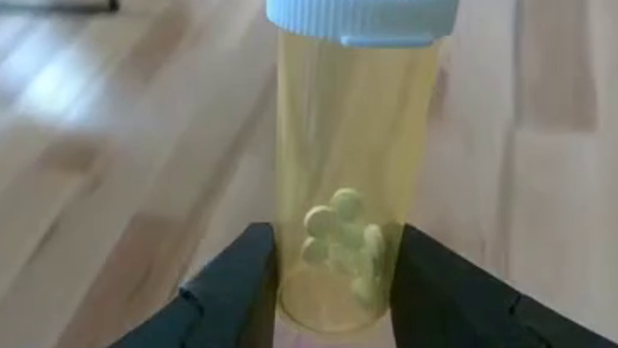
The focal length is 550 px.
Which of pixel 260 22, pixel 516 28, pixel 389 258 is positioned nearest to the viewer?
pixel 389 258

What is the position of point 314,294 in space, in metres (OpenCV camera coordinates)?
(0.001, 0.022, 0.101)

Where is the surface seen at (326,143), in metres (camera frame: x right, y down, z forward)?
(0.003, -0.005, 0.087)

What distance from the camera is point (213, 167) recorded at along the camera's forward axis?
0.30m

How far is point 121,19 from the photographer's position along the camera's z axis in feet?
1.38

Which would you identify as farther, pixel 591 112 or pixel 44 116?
pixel 44 116

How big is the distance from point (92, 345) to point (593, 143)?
254 mm

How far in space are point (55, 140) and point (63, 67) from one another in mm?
80

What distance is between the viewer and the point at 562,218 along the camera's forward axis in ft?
0.82

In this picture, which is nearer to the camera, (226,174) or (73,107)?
(226,174)

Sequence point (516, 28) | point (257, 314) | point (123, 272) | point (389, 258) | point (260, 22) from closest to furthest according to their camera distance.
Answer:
point (257, 314) < point (389, 258) < point (123, 272) < point (516, 28) < point (260, 22)

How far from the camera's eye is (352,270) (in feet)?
0.32

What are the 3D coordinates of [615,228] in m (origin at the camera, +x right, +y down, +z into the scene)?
(0.132, 0.023, 0.241)

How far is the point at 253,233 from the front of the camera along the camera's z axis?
9.9cm

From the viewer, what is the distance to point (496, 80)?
12.34 inches

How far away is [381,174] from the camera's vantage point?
9.1 cm

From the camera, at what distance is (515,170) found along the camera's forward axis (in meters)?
0.27

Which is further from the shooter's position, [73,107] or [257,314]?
[73,107]

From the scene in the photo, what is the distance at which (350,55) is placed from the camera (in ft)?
0.25

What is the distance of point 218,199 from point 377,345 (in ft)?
0.36

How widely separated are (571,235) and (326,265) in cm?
18.3

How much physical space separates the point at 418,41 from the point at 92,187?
264 mm

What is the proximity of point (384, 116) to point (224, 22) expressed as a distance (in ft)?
1.10
